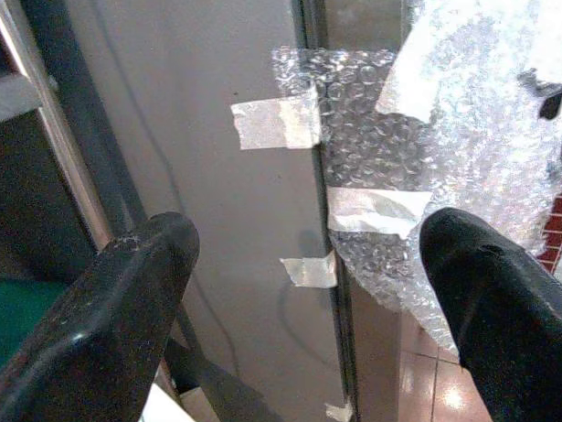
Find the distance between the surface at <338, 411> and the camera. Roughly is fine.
The camera is separated from the surface at <338, 411> by 0.49 meters.
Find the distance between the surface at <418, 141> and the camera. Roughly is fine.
The camera is separated from the surface at <418, 141> by 0.21 meters.
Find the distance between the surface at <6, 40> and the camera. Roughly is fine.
The camera is separated from the surface at <6, 40> by 0.26 meters.
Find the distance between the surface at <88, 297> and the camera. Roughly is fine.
The camera is separated from the surface at <88, 297> by 0.06 meters.
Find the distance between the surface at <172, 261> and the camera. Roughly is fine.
The camera is separated from the surface at <172, 261> by 0.08 meters.
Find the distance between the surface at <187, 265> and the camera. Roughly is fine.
The camera is separated from the surface at <187, 265> by 0.09 meters.
